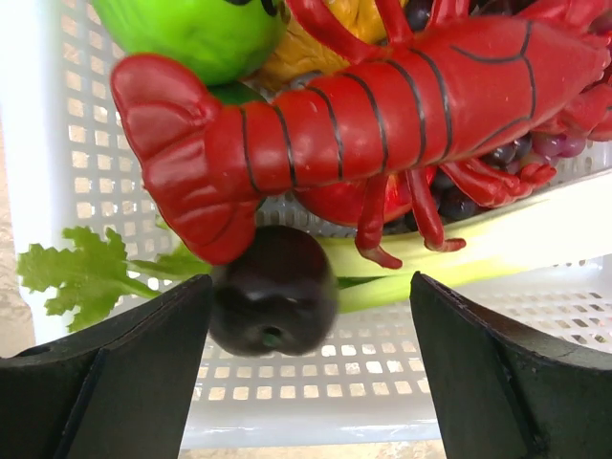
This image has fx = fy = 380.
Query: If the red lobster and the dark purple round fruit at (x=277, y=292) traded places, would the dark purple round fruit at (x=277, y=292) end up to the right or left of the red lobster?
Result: right
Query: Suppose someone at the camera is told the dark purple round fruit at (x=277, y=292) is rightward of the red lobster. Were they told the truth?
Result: no
